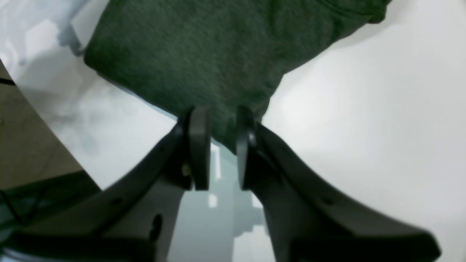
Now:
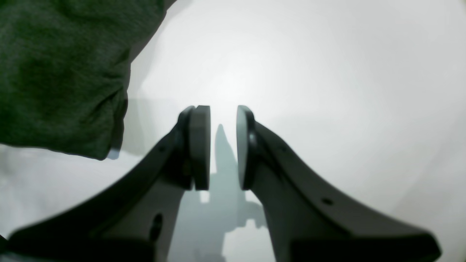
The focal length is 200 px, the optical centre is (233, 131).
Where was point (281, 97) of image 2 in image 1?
[417, 153]
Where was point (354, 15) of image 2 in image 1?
out of view
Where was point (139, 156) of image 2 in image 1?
hidden
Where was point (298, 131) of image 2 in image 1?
[423, 193]
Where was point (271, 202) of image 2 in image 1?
on the gripper
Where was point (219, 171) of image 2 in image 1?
hidden
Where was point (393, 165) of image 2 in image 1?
out of view
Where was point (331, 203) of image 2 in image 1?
on the gripper
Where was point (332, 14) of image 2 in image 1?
out of view
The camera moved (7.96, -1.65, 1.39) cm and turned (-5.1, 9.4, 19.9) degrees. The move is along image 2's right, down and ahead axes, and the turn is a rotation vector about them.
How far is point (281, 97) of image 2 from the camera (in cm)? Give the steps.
Match in image 1: (417, 153)
Lens distortion: small
With the camera's turn undone = (417, 153) rotated by (5.1, -9.4, -19.9) degrees = (360, 83)
Disparity in x = 360 - 281 = 79 px
Pixels from centre = 360 - 233 = 127 px
Depth = (focal length * move right - pixels from centre * move ahead) / disparity = (200 * 7.96 - 127 * 1.39) / 79 = (1592 - 176.53) / 79 = 1415.47 / 79 = 17.9 cm
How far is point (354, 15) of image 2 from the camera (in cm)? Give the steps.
Match in image 1: out of view, so can't triangulate
Estimated depth ~ 17.6 cm
